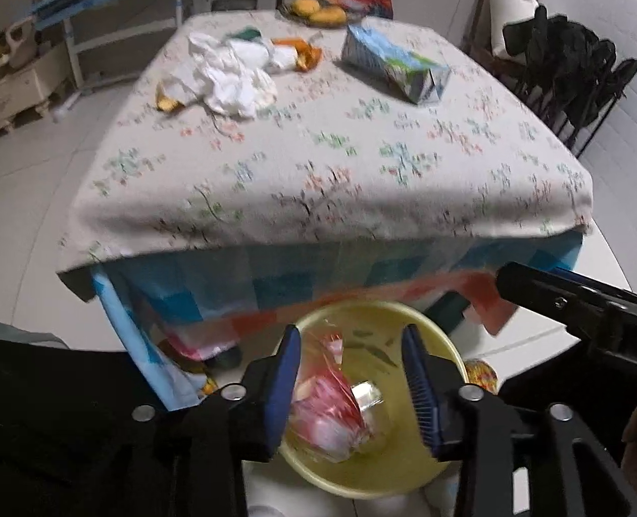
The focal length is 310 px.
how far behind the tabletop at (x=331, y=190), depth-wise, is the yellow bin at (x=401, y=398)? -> 23.2 cm
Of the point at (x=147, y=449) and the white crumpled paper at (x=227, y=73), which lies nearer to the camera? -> the point at (x=147, y=449)
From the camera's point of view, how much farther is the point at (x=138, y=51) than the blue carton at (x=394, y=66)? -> 86.8 cm
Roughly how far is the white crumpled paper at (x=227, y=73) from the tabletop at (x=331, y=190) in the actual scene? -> 14.2 cm
